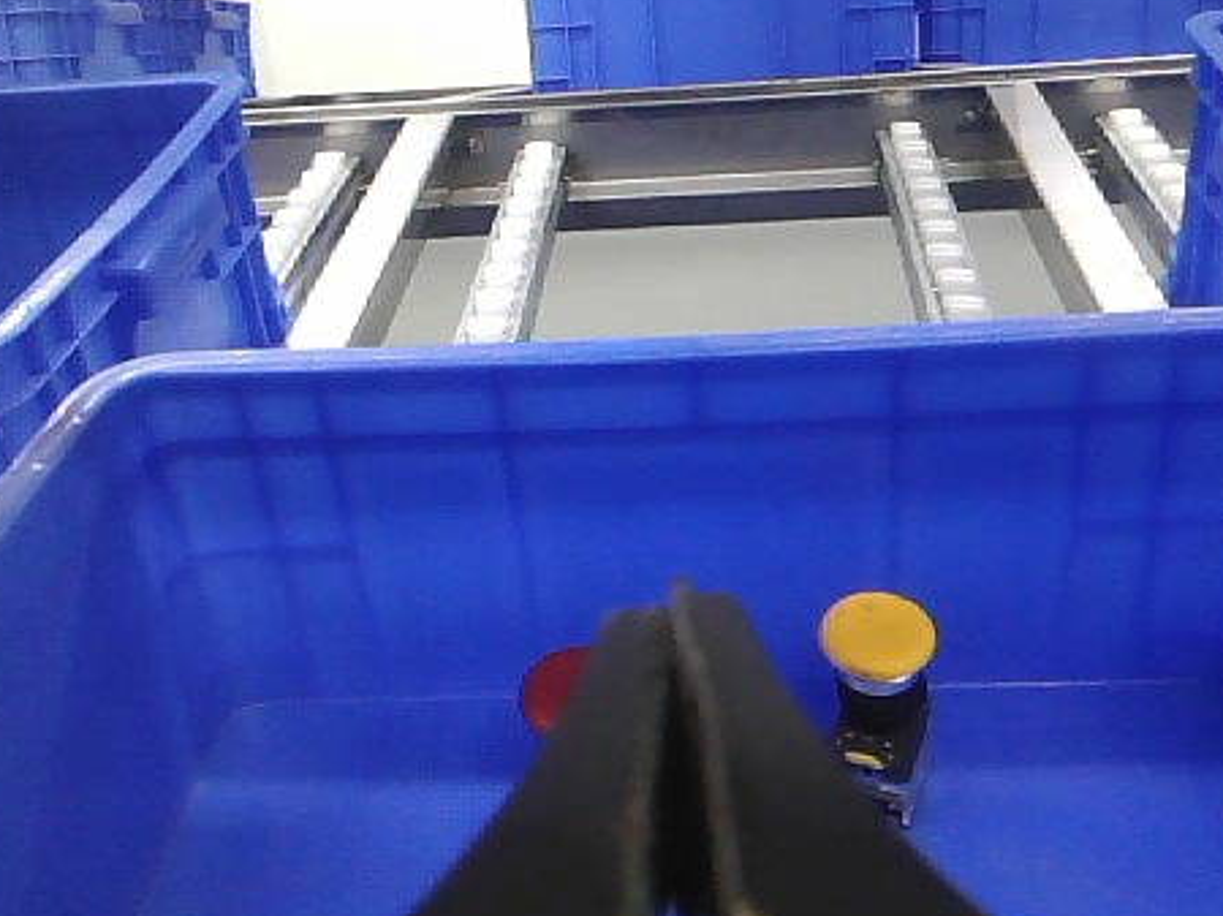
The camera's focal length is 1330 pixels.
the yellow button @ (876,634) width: 3.7 centimetres.
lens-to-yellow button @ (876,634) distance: 44.2 centimetres.
